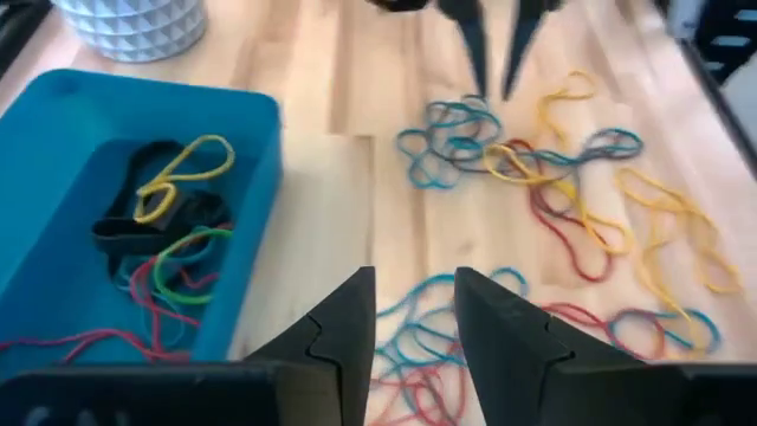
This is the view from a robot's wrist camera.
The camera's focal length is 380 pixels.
Estimate the left/right move needed to align the gripper with the white plant pot at x=135, y=30.
1: left 24.2 centimetres 2: right 24.2 centimetres
1
What's the forward offset of the white plant pot at x=135, y=30 from the fingertips along the tool axis?
1: 29.6 centimetres 2: 20.5 centimetres
1
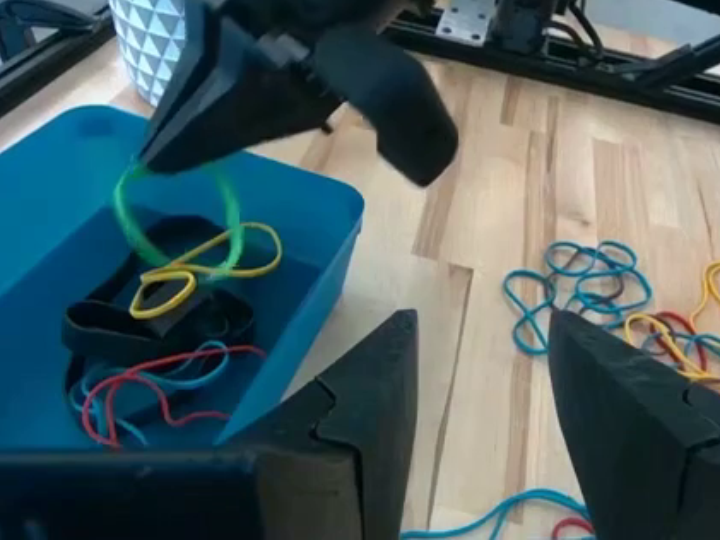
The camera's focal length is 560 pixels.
Estimate the left/right move needed to align the gripper with the teal bin at x=7, y=248.
1: left 24.3 centimetres 2: right 24.3 centimetres
1
What's the forward offset of the teal bin at x=7, y=248 from the fingertips along the tool axis?
1: 12.1 centimetres 2: 8.1 centimetres 3: 18.0 centimetres
3
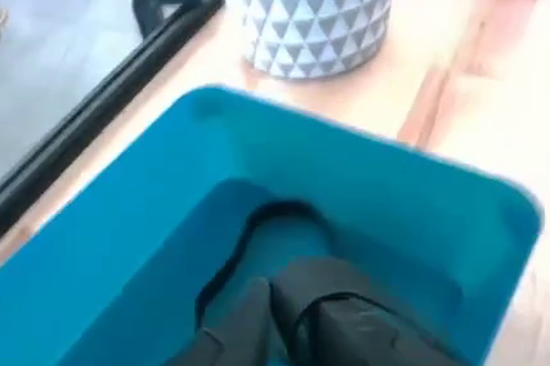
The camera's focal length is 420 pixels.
Estimate the left/right move needed to align the gripper with the white plant pot at x=313, y=26.
1: left 3.4 centimetres 2: right 3.4 centimetres
2
What's the forward offset of the teal bin at x=79, y=317 from the fingertips along the tool axis?
1: 4.7 centimetres 2: 10.2 centimetres 3: 2.1 centimetres
2
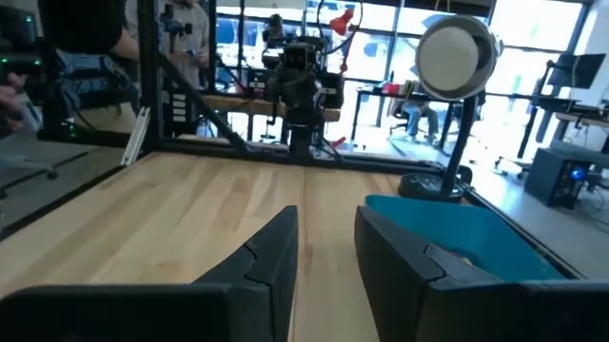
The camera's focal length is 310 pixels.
Estimate the left/right move needed to align the gripper with the teal bin at x=463, y=228.
1: left 23.1 centimetres 2: right 23.1 centimetres
2
What's the forward offset of the teal bin at x=463, y=228 from the fingertips along the tool axis?
1: 54.6 centimetres 2: 30.7 centimetres
2
